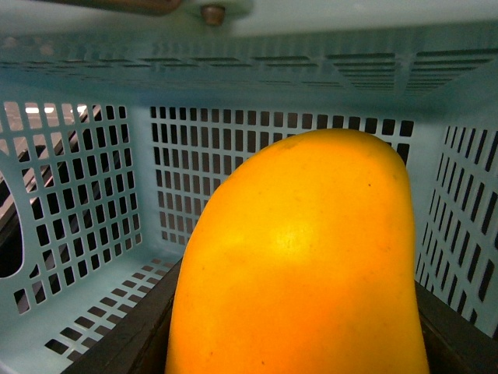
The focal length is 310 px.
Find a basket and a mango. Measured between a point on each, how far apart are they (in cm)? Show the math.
Basket: at (130, 112), depth ≈ 33.3 cm
Mango: at (296, 284), depth ≈ 6.2 cm
Offset across the image ≈ 17.2 cm
Depth offset = 33.3 - 6.2 = 27.1 cm
Total distance = sqrt(offset across the image^2 + depth offset^2) = sqrt(17.2^2 + 27.1^2) = 32.1 cm
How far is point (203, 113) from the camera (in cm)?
31.8
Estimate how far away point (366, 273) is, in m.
0.063
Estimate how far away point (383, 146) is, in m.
0.075
